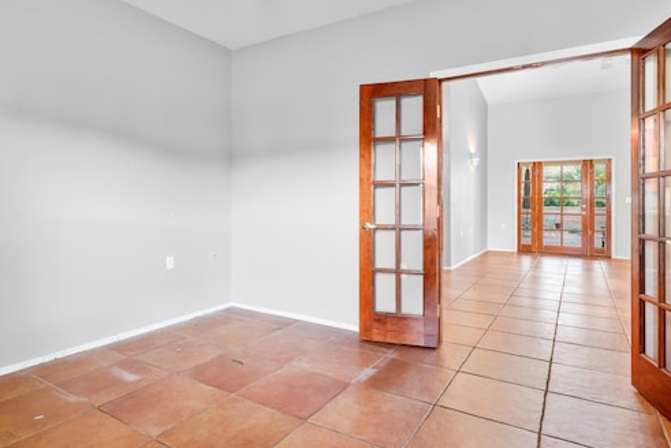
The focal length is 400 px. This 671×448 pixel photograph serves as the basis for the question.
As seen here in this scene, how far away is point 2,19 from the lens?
2.60 m

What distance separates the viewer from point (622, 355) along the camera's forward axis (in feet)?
10.3

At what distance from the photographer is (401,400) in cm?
249

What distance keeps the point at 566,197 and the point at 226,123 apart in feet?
24.2

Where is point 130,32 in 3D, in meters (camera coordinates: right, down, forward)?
(-1.80, -1.69, 3.36)

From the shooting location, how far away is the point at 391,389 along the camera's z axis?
8.60 ft

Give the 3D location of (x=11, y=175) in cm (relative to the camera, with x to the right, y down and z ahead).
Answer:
(-224, -34, 270)

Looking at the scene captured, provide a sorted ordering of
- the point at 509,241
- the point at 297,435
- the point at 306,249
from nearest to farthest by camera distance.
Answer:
the point at 297,435 < the point at 306,249 < the point at 509,241

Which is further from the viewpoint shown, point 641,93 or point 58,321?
point 58,321

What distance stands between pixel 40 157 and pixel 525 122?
28.5 ft

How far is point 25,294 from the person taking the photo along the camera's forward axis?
2817 millimetres

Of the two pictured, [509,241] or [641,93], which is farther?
[509,241]

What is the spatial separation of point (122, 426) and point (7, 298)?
1.35 metres

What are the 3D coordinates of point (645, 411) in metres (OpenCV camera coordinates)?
(1.75, 1.05, 2.36)

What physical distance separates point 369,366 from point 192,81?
3163 mm

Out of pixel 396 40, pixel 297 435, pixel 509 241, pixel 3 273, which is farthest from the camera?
pixel 509 241

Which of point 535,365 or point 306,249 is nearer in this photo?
point 535,365

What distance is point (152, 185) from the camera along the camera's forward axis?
11.9 feet

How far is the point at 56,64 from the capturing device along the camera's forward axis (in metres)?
2.89

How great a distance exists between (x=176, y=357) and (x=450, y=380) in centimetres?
203

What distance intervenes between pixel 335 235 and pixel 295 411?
176cm

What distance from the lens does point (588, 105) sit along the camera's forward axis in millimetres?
7935

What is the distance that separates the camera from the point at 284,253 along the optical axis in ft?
13.6
